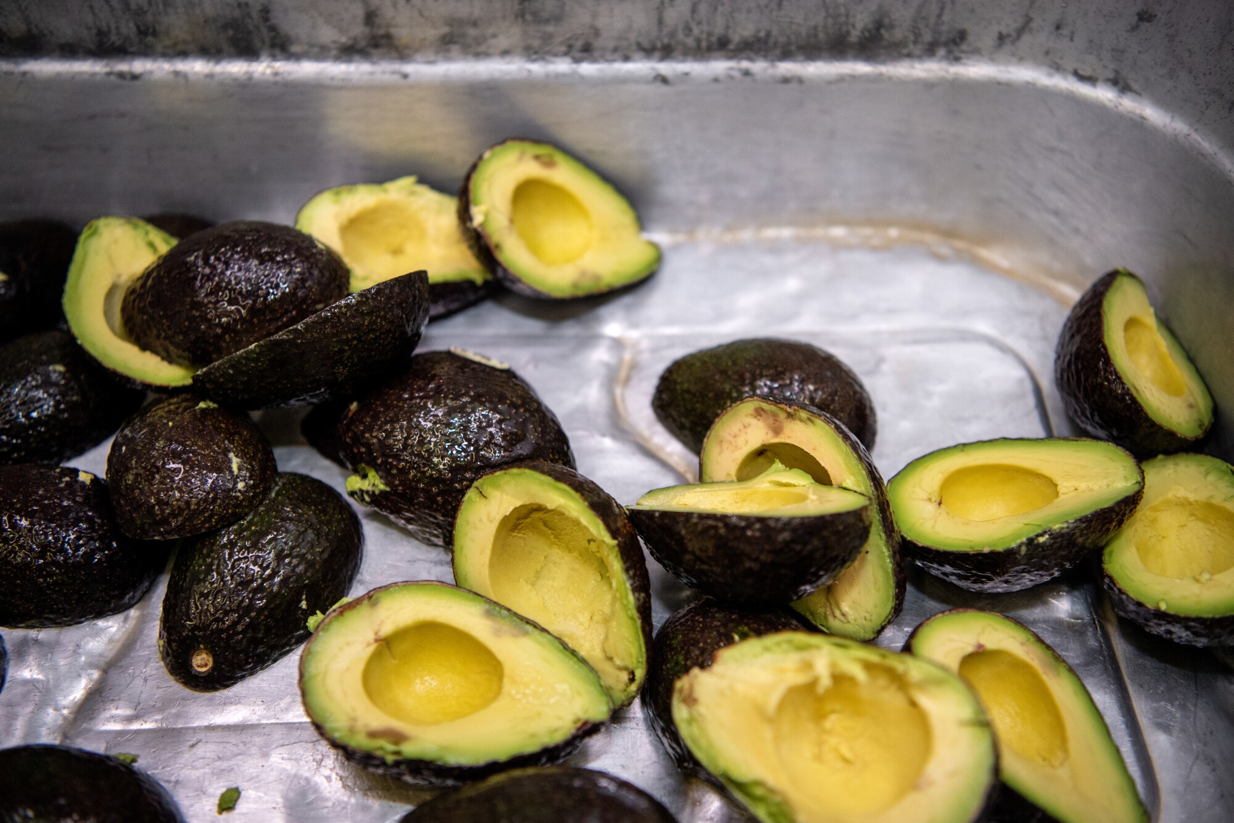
Q: distance from camera to the shiny avocado skin @ <256, 582>? Answer in centimetres. Number only.
A: 44.6
Q: What's the depth to the avocado @ <838, 733>? Answer in centimetres. Number only.
A: 40.1
Q: How far is it from the dark avocado skin @ <326, 349> over to the avocado @ <838, 733>? Answer in centimetres. Number only.
A: 22.5
Q: Depth of the dark avocado skin @ <326, 349> from the viewer? Answer in centimetres. Number only.
A: 45.8
Q: Based on this photo, what's the distance between the surface at <372, 394> and the shiny avocado skin @ <256, 582>? Answer in centimetres. Number only.
A: 8.4
Q: Now find how far the surface at <971, 383> is from the surface at <941, 184>. Answer in centimetres. Number only.
A: 10.4
Q: For this image, determine the depth of the surface at <941, 184>. Answer in centimetres. Number only.
A: 59.3
